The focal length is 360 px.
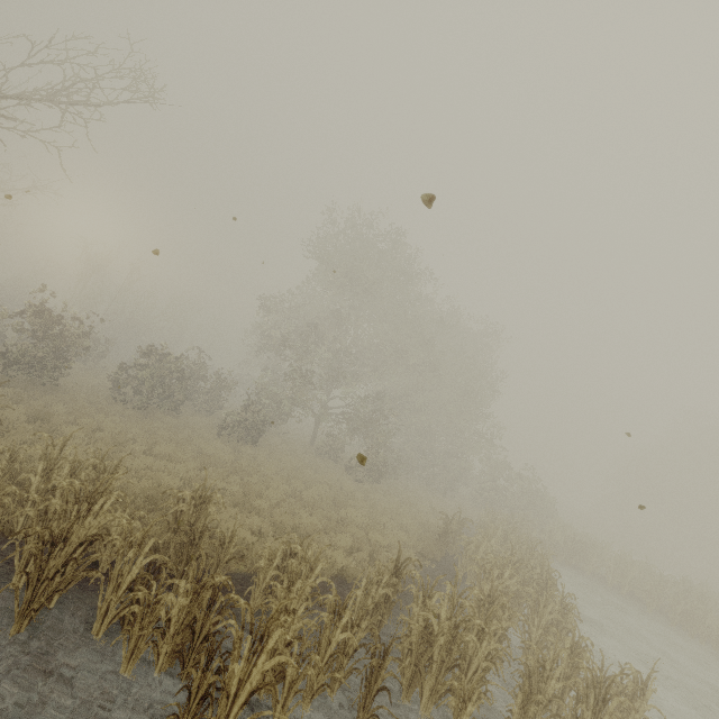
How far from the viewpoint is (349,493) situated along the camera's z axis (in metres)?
16.4

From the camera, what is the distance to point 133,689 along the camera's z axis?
183 inches

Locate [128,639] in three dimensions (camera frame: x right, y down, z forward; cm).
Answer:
(-316, 383, 491)

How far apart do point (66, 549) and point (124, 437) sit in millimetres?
8421

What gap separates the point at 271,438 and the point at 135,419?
31.1ft

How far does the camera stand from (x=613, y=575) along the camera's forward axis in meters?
20.0

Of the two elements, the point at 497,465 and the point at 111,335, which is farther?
the point at 111,335

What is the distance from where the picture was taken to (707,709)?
1006 centimetres

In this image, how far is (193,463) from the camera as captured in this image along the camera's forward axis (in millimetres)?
13016

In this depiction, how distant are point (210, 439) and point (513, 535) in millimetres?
14394

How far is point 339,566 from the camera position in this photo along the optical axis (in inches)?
355

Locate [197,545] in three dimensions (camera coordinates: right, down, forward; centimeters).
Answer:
(-302, 346, 669)

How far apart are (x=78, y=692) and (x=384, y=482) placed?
68.0ft

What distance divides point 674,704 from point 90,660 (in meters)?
14.0

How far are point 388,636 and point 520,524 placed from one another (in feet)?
47.1

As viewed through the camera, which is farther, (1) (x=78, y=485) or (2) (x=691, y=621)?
(2) (x=691, y=621)

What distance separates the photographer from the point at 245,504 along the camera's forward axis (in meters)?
11.0

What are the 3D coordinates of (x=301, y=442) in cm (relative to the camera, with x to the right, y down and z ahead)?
(-431, 615, 2680)

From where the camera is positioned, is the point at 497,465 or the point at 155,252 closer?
the point at 155,252

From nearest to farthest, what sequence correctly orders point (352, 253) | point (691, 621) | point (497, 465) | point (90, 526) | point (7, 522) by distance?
point (90, 526), point (7, 522), point (691, 621), point (352, 253), point (497, 465)

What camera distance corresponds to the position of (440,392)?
29344mm

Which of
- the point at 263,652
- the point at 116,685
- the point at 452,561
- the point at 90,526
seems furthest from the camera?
the point at 452,561
